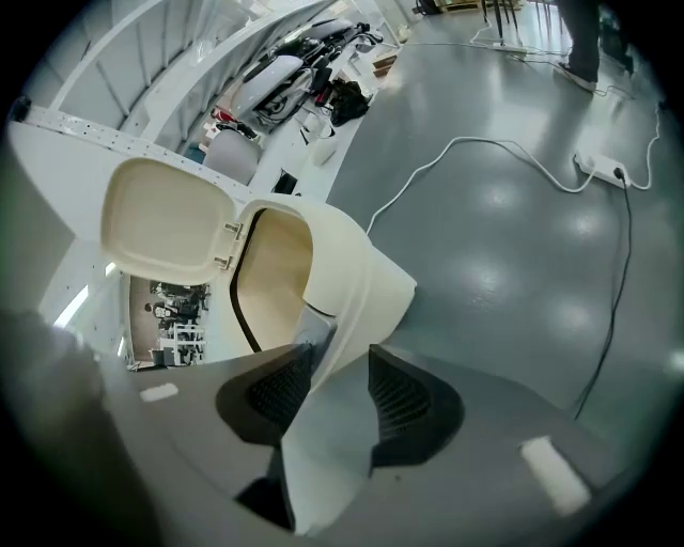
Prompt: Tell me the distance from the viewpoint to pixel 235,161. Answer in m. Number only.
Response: 0.487

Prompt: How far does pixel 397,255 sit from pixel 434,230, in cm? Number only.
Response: 10.7

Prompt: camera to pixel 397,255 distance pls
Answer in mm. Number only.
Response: 389

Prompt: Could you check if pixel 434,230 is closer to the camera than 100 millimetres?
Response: no

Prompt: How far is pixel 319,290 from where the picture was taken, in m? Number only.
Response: 0.106

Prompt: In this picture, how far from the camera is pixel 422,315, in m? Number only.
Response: 0.319

